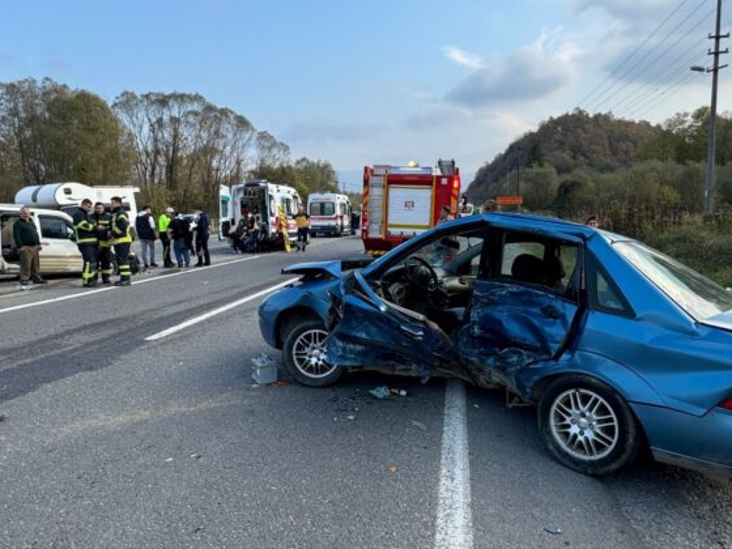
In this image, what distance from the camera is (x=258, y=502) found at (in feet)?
9.58

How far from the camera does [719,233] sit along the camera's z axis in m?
14.6

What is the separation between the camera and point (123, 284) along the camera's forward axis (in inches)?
453

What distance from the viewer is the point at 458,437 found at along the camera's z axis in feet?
12.4

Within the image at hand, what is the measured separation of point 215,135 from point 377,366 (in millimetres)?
67407

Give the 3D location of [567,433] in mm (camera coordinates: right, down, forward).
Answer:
(1311, 1031, 3424)

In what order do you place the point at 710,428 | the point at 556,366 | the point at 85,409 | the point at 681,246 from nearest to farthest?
1. the point at 710,428
2. the point at 556,366
3. the point at 85,409
4. the point at 681,246

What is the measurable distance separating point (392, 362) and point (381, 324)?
33 centimetres

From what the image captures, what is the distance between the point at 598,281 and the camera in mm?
3404

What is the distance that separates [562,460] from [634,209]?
57.1 feet

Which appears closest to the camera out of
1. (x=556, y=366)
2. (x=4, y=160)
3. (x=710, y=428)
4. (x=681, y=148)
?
(x=710, y=428)

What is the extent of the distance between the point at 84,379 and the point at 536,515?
4.21 m

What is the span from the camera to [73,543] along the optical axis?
256 cm

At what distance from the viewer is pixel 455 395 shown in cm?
462

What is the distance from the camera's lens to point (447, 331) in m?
4.47

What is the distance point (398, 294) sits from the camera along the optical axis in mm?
4894

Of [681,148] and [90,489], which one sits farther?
[681,148]

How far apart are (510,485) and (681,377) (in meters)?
1.15

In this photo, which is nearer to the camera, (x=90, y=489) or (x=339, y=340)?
(x=90, y=489)

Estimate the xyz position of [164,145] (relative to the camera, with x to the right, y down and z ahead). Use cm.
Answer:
(-2377, -1516, 6228)

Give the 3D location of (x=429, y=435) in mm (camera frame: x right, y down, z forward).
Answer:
(457, 1163, 3803)

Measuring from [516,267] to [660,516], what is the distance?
5.92ft
